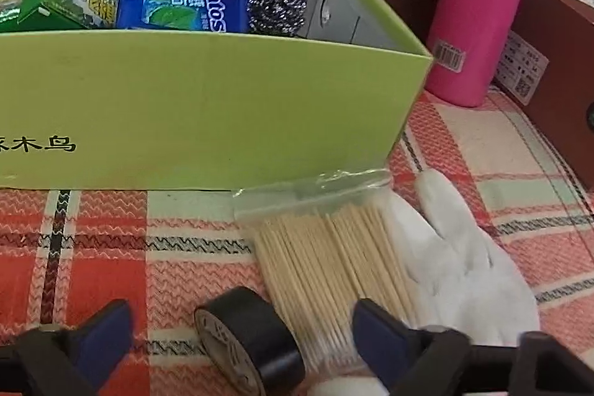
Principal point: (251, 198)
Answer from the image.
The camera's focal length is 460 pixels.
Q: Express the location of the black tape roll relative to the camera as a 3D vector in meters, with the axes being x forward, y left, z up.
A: [0.157, 0.001, -0.047]
